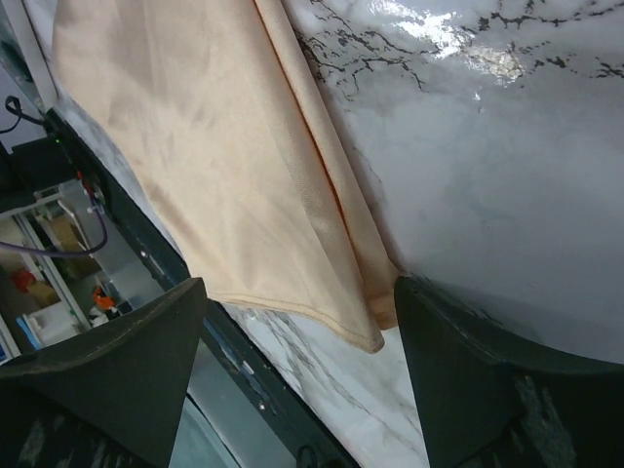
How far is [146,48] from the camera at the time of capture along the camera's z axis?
208mm

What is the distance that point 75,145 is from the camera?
0.495 meters

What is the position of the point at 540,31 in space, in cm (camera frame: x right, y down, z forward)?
(4.8, -4.4, 8.1)

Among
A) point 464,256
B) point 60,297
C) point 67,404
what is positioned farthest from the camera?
point 60,297

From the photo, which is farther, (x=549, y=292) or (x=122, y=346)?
(x=549, y=292)

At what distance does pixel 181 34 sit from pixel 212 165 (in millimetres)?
66

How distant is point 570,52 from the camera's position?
79mm

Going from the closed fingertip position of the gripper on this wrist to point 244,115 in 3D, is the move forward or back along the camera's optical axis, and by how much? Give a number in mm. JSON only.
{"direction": "forward", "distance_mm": 20}

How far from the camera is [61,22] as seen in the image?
0.276m

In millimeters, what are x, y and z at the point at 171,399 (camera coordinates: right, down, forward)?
(-43, 49, 113)

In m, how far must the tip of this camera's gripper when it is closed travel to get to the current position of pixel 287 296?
0.063

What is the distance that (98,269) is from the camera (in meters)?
2.346

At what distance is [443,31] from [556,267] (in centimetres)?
6.9

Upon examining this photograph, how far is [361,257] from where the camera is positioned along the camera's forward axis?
0.150m

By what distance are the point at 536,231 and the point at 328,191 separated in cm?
7.0

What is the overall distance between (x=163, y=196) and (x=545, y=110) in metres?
0.263

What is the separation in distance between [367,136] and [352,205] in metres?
0.025

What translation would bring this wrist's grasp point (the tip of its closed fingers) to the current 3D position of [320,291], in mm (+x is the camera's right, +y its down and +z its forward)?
(9, 6, 29)

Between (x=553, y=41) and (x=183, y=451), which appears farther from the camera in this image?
(x=183, y=451)

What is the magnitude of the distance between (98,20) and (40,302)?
2448mm

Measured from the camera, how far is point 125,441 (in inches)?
3.42

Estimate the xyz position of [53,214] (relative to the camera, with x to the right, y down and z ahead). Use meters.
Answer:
(-1.705, -0.143, 2.469)

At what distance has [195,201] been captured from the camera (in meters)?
0.250

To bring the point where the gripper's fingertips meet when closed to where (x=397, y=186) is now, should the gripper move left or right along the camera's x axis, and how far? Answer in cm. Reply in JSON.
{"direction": "right", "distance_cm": 3.4}

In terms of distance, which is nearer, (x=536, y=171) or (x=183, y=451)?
(x=536, y=171)

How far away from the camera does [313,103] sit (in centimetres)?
13.3

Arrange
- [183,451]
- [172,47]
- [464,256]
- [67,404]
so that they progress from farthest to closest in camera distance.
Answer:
[183,451] > [172,47] > [464,256] > [67,404]
